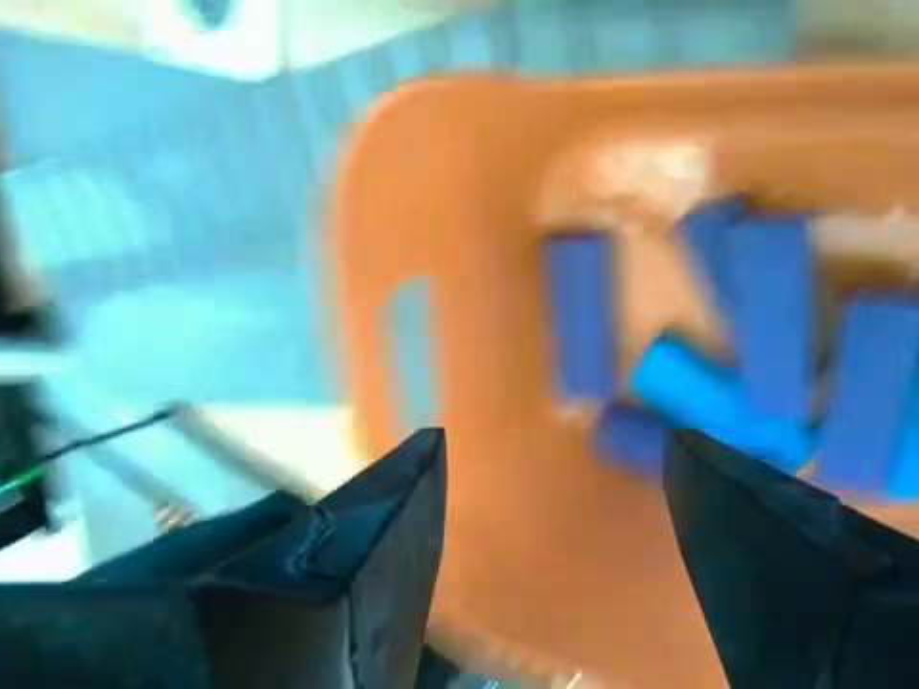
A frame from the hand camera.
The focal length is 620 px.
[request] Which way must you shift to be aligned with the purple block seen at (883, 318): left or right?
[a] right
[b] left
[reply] [a]
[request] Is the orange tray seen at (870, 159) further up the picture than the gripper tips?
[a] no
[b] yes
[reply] [b]
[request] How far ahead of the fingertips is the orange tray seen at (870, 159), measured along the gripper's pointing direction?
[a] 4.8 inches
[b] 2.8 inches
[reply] [a]
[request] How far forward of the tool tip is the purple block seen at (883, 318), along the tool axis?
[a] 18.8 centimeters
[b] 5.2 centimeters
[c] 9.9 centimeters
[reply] [c]
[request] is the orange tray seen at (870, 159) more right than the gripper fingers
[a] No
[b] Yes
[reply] [b]
